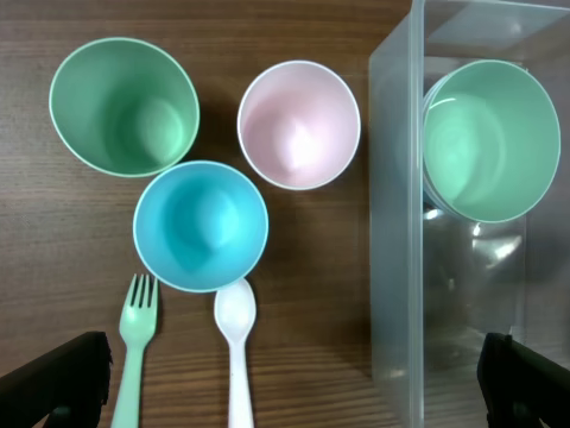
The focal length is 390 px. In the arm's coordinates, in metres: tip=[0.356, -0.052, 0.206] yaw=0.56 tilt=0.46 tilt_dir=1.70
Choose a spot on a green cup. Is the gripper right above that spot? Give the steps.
Green cup: at (489, 120)
Where the gripper would land: (247, 261)
Error right in the picture ≈ 0.211 m
Error up in the picture ≈ 0.106 m
Picture right, in the arm's axes = (cos(yaw), sin(yaw)) = (cos(0.56), sin(0.56)) = (0.847, 0.531)
Picture up, in the arm's axes = (-sin(yaw), cos(yaw)) = (-0.531, 0.847)
Move = error right · picture right + error up · picture up = 0.211 · (0.847, 0.531) + 0.106 · (-0.531, 0.847) = (0.122, 0.202) m
Target = tip + move = (0.356, -0.052) + (0.122, 0.202) = (0.478, 0.150) m
Length of the move = √(0.122² + 0.202²) = 0.236 m
Lined up (within 0.02 m)? 0.236 ≥ 0.02, so no
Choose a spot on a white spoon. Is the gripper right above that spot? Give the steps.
White spoon: at (233, 302)
Where the gripper would land: (247, 261)
Error right in the picture ≈ -0.005 m
Error up in the picture ≈ -0.045 m
Picture right, in the arm's axes = (cos(yaw), sin(yaw)) = (cos(0.56), sin(0.56)) = (0.847, 0.531)
Picture up, in the arm's axes = (-sin(yaw), cos(yaw)) = (-0.531, 0.847)
Move = error right · picture right + error up · picture up = -0.005 · (0.847, 0.531) + (-0.045) · (-0.531, 0.847) = (0.020, -0.041) m
Target = tip + move = (0.356, -0.052) + (0.020, -0.041) = (0.376, -0.093) m
Length of the move = √(0.020² + (-0.041)²) = 0.046 m
Lined up (within 0.02 m)? 0.046 ≥ 0.02, so no
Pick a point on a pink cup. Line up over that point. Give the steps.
Pink cup: at (299, 123)
Where the gripper would land: (247, 261)
Error right in the picture ≈ 0.048 m
Error up in the picture ≈ 0.099 m
Picture right, in the arm's axes = (cos(yaw), sin(yaw)) = (cos(0.56), sin(0.56)) = (0.847, 0.531)
Picture up, in the arm's axes = (-sin(yaw), cos(yaw)) = (-0.531, 0.847)
Move = error right · picture right + error up · picture up = 0.048 · (0.847, 0.531) + 0.099 · (-0.531, 0.847) = (-0.012, 0.109) m
Target = tip + move = (0.356, -0.052) + (-0.012, 0.109) = (0.344, 0.057) m
Length of the move = √((-0.012)² + 0.109²) = 0.110 m
Lined up before the move (within 0.02 m)? 0.110 ≥ 0.02, so no
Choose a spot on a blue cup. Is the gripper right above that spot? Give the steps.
Blue cup: at (202, 219)
Where the gripper would land: (247, 261)
Error right in the picture ≈ -0.028 m
Error up in the picture ≈ 0.021 m
Picture right, in the arm's axes = (cos(yaw), sin(yaw)) = (cos(0.56), sin(0.56)) = (0.847, 0.531)
Picture up, in the arm's axes = (-sin(yaw), cos(yaw)) = (-0.531, 0.847)
Move = error right · picture right + error up · picture up = -0.028 · (0.847, 0.531) + 0.021 · (-0.531, 0.847) = (-0.035, 0.003) m
Target = tip + move = (0.356, -0.052) + (-0.035, 0.003) = (0.321, -0.049) m
Length of the move = √((-0.035)² + 0.003²) = 0.035 m
Lined up (within 0.02 m)? 0.035 ≥ 0.02, so no
